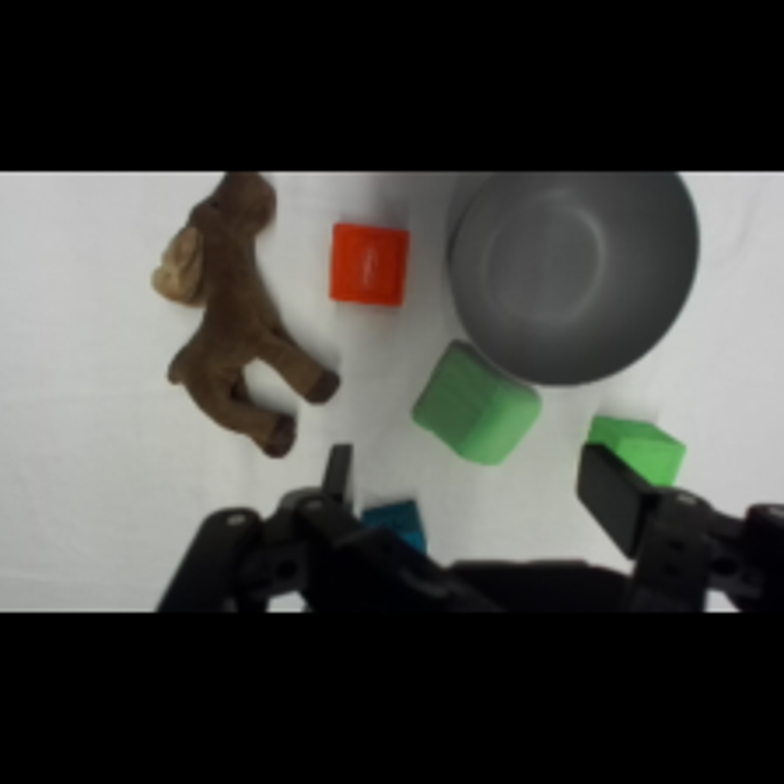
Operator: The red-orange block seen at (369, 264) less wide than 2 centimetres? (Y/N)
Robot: N.
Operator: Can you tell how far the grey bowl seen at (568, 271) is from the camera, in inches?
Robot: 14 inches.
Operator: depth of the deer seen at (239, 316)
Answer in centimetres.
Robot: 32 centimetres.
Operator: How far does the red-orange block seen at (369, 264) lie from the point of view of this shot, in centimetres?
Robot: 31 centimetres.
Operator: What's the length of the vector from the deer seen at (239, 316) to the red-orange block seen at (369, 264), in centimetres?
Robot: 11 centimetres.
